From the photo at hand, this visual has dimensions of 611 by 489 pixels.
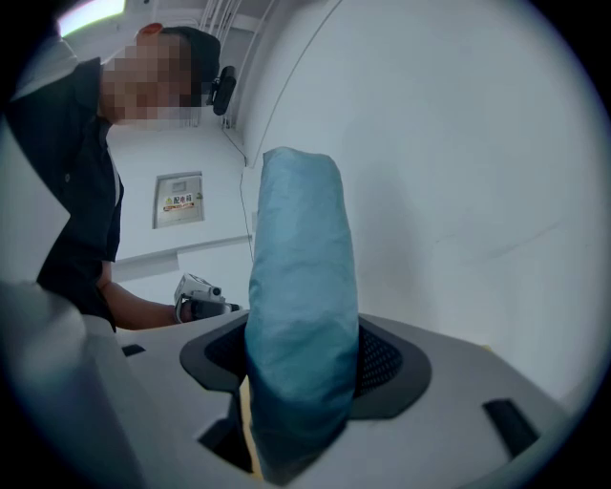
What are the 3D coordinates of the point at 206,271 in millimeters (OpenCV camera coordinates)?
(-823, 239, 1046)

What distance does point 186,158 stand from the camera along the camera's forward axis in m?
1.121

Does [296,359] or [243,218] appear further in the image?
[243,218]

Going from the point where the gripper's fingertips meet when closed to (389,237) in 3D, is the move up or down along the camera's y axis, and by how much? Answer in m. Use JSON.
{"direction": "up", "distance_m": 0.070}

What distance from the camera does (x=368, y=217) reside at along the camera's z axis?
0.439m

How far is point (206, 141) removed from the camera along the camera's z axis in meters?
1.268

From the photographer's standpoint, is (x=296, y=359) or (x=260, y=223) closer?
(x=296, y=359)

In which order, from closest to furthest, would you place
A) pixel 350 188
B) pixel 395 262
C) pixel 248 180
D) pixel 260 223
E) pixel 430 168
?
pixel 260 223
pixel 430 168
pixel 395 262
pixel 350 188
pixel 248 180

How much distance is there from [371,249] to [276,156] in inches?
16.88

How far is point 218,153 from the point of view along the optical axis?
1.307 metres

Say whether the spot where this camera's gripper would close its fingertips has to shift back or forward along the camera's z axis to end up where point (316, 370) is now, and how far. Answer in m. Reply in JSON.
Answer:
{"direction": "back", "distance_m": 0.042}

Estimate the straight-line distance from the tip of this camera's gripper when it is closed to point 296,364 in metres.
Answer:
0.044

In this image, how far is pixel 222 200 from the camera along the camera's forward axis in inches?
48.04

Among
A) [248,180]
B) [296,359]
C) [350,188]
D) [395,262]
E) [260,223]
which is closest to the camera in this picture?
[296,359]

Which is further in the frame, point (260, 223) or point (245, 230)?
point (245, 230)

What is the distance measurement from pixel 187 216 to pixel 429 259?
159.2 centimetres

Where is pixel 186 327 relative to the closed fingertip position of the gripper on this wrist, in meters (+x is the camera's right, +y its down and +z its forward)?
(-0.058, -0.007, -0.048)

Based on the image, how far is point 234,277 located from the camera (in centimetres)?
114.6

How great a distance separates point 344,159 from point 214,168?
1416 mm

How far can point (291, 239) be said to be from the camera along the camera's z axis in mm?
88

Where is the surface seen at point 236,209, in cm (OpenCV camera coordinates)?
(-65.4, -31.2, 125.8)

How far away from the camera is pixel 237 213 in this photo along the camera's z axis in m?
1.254

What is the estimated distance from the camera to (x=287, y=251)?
8.5 centimetres

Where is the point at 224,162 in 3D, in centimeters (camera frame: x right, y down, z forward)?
(-87.5, -86.3, 131.8)

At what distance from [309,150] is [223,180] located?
1088 mm

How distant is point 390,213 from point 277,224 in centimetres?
39.4

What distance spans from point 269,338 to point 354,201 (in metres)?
0.487
